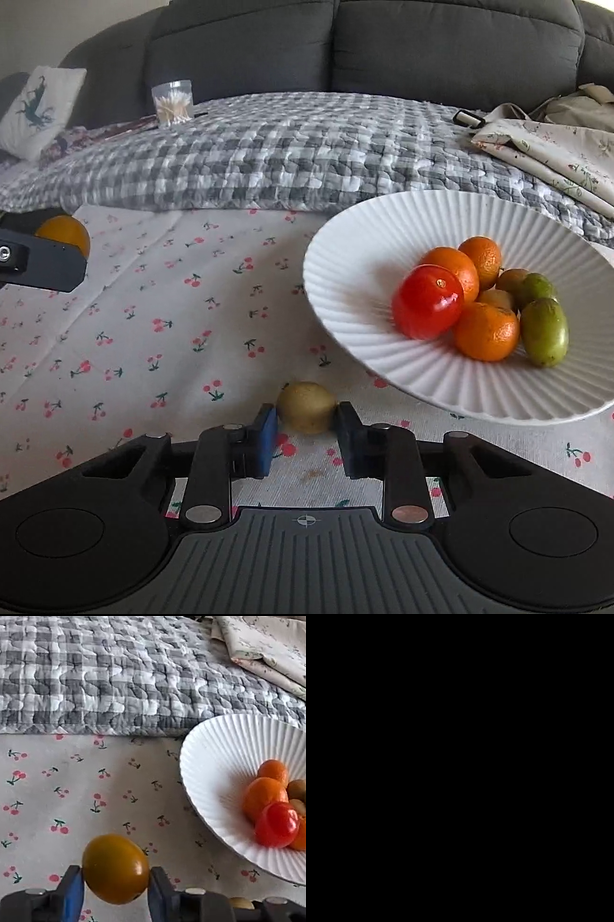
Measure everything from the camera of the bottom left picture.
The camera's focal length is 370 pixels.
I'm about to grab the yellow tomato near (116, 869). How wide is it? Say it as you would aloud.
Three centimetres

